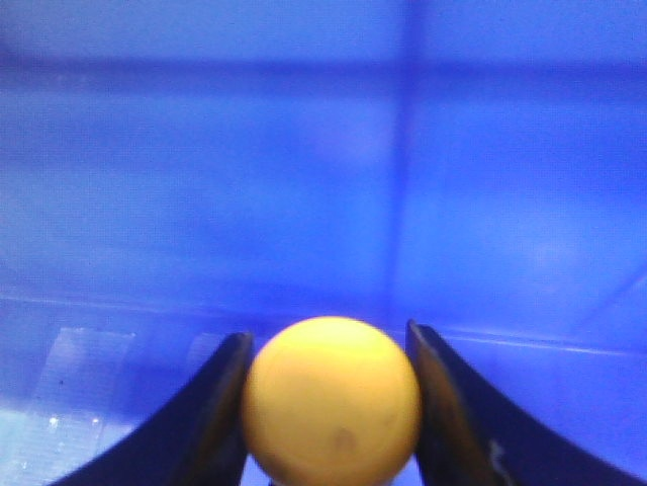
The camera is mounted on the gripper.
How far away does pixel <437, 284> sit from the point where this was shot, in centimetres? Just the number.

15.5

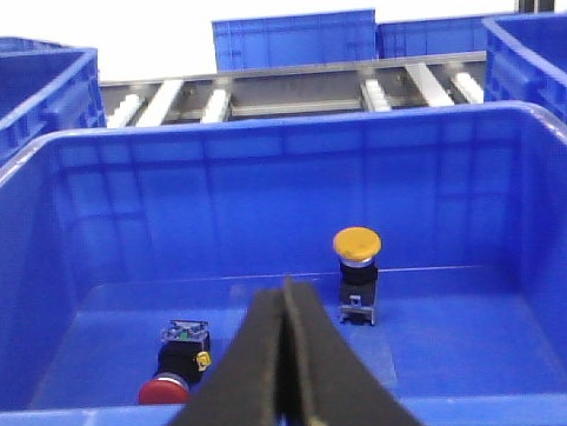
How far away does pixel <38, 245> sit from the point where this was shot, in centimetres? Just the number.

47.1

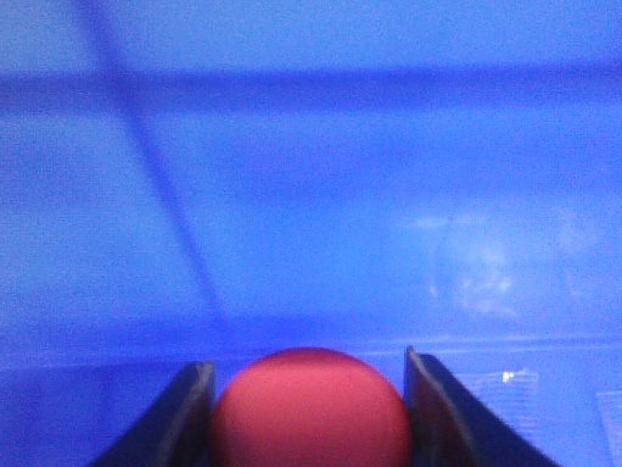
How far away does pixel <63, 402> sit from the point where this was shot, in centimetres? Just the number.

18.5

